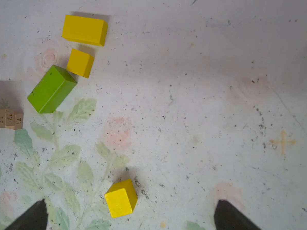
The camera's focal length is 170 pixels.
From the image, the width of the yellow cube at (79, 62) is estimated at 1.3 in.
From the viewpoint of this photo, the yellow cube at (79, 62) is 9.4 in away.
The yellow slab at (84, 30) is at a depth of 9.3 in.
